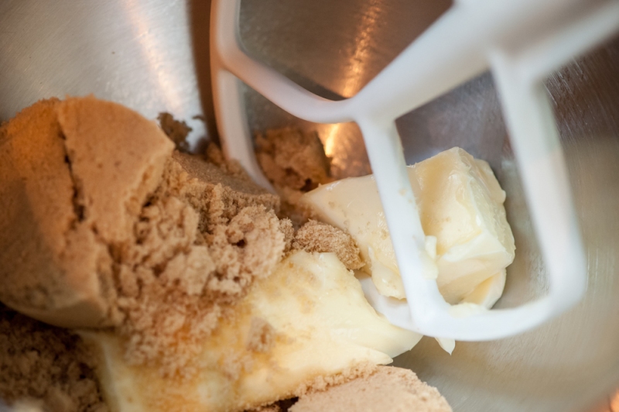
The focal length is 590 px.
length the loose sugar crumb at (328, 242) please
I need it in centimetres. 2.4 centimeters
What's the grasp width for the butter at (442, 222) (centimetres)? 4.8 centimeters
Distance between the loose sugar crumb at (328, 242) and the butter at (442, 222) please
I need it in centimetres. 3.6 centimeters
